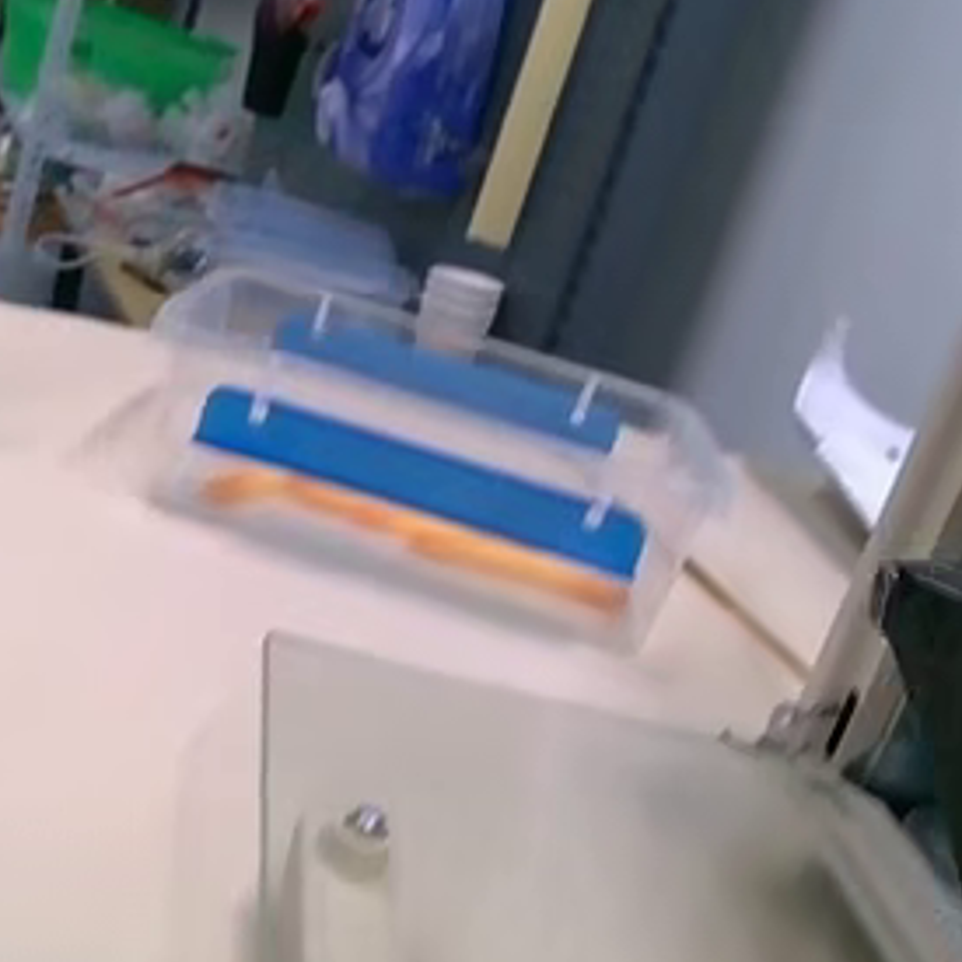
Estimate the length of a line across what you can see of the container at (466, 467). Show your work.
Physical size ≈ 18.0 cm
Opposite edges: (172, 375), (693, 538)
Size in pixels = √((693 - 172)² + (538 - 375)²) = 546 px
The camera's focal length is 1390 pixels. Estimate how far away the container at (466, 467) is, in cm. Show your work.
Distance from the camera = focal length × physical size / size in pixels = 1390 × 18.0 / 546 = 45.8 cm
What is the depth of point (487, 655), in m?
0.449
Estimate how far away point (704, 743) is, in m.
0.423
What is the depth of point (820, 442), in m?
0.736
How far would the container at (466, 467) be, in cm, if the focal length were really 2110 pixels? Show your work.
Distance from the camera = focal length × physical size / size in pixels = 2110 × 18.0 / 546 = 69.6 cm
